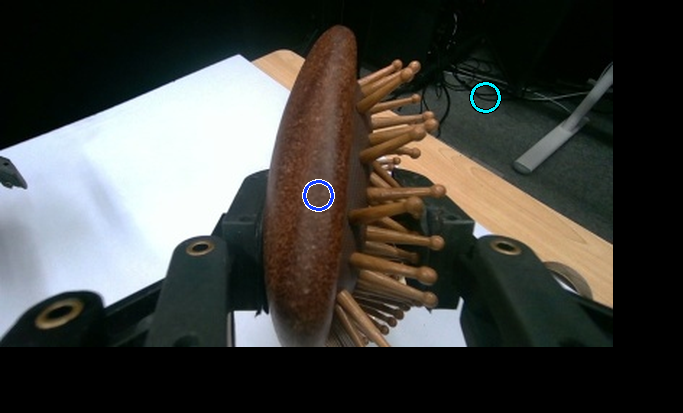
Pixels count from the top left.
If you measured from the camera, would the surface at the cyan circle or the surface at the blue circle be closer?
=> surface at the blue circle
